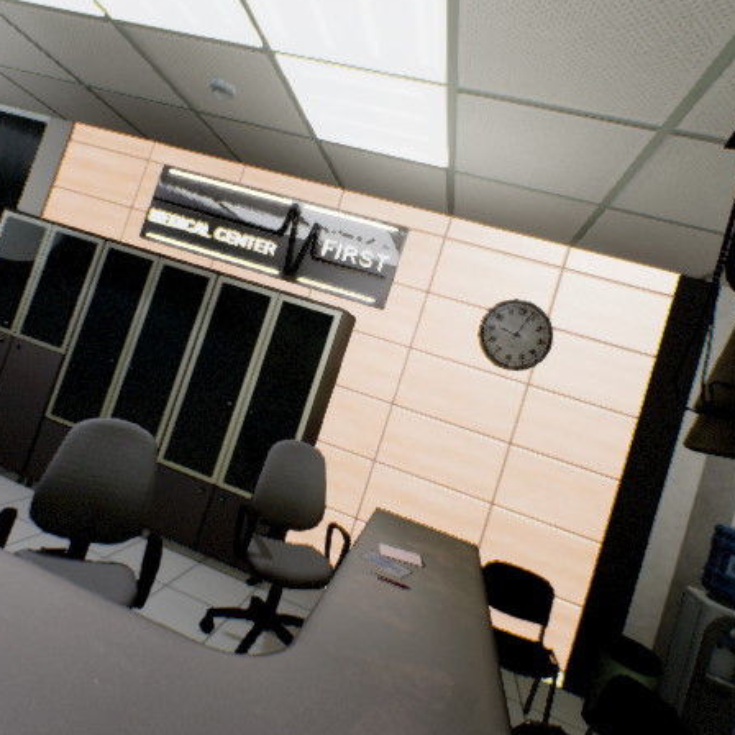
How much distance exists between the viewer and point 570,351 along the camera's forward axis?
430 cm

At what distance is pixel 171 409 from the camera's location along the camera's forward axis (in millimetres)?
4217

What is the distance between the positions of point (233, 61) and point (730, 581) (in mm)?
4572

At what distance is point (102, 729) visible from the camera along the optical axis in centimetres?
138

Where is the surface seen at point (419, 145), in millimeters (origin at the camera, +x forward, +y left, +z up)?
(3254, -327, 1421)

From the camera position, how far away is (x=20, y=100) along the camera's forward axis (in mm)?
4893

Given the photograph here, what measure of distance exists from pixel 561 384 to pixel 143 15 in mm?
3809

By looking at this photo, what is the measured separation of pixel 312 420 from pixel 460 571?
1518 millimetres

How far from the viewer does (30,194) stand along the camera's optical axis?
5.11 meters

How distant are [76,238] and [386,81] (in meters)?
3.22

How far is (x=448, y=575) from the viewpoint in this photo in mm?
3387

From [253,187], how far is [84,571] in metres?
3.49

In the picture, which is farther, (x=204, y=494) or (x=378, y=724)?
(x=204, y=494)

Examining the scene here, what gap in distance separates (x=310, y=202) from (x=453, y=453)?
8.34ft

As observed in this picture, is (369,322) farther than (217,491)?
Yes

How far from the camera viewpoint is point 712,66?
6.27 ft

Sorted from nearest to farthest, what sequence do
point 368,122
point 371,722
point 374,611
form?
point 371,722
point 374,611
point 368,122

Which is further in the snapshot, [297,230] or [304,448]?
[297,230]

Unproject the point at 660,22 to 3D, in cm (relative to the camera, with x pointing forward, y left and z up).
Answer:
(176, -101, 119)

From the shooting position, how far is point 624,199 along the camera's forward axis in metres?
3.16

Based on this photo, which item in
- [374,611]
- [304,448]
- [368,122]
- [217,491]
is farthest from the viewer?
[217,491]

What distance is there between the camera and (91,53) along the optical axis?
131 inches

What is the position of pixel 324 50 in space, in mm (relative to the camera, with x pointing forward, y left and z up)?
(2507, 218, 1591)
